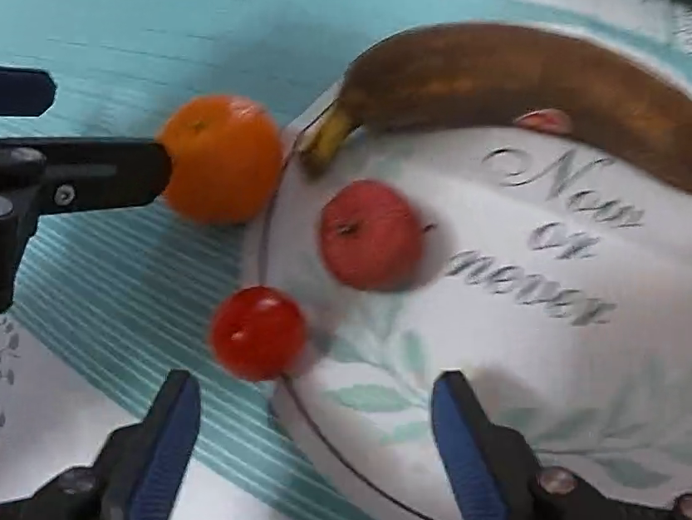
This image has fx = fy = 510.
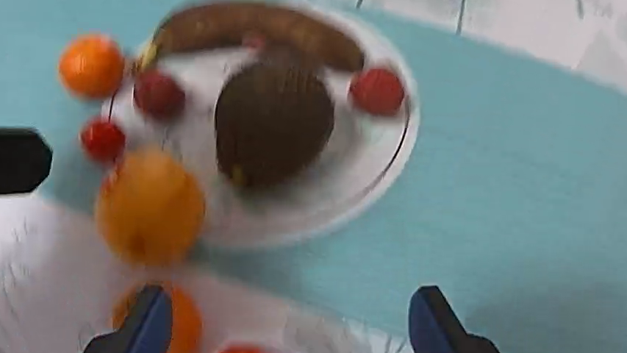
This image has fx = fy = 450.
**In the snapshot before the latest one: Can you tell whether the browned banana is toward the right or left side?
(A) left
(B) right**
B

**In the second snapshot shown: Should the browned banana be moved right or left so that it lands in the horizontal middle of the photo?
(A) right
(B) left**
A

